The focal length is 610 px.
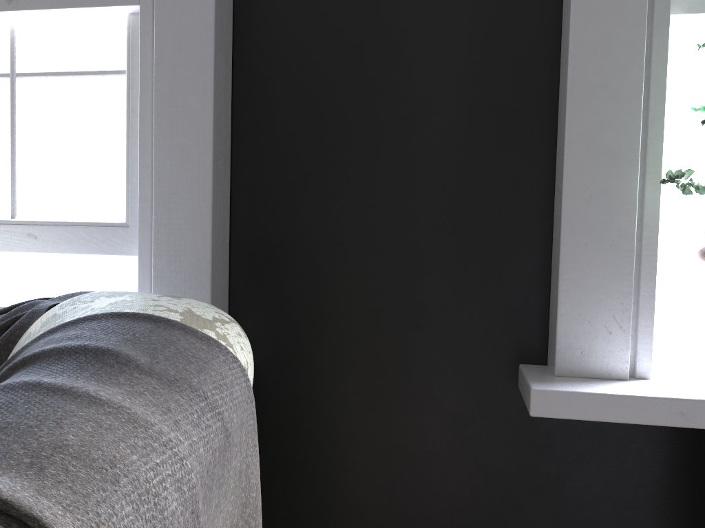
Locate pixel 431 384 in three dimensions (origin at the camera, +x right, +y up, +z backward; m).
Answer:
(0.23, -0.31, -1.75)

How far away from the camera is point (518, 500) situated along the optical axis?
1726 millimetres

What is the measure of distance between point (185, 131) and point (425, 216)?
71 cm

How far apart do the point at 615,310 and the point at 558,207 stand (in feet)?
0.97

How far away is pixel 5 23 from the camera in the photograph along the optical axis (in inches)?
75.0

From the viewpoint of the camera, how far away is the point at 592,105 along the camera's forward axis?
1510 millimetres

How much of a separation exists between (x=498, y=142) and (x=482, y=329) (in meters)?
0.52

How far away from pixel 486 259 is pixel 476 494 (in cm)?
67

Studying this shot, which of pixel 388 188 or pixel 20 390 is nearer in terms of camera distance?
pixel 20 390

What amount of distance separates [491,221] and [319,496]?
3.14 ft

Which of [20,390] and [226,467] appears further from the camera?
[226,467]

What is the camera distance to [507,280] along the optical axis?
170 centimetres

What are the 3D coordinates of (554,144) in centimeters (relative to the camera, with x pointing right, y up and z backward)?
(55, 36, -166)

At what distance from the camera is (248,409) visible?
82 cm

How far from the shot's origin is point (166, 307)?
931 millimetres

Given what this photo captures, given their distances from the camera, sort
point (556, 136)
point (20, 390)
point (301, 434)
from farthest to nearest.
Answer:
point (301, 434) > point (556, 136) > point (20, 390)

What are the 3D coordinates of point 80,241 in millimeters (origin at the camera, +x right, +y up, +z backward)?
(-829, 106, -1864)

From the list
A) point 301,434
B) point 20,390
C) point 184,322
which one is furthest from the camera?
point 301,434

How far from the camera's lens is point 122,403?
62cm

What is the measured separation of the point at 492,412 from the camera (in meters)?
1.73

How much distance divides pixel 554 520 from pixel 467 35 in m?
1.37

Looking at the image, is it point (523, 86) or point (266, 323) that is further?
point (266, 323)

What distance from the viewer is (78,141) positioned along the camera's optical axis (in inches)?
74.1
